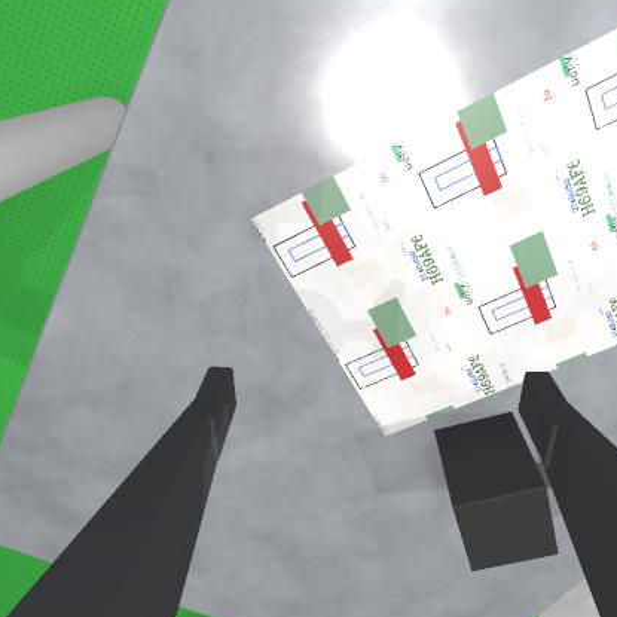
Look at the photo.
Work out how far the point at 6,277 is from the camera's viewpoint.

About 1.208 m.

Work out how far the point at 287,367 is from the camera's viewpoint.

About 0.405 m.

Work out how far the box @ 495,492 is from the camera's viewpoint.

About 0.352 m.

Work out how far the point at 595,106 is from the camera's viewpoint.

About 0.306 m.

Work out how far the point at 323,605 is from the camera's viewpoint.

About 0.537 m.

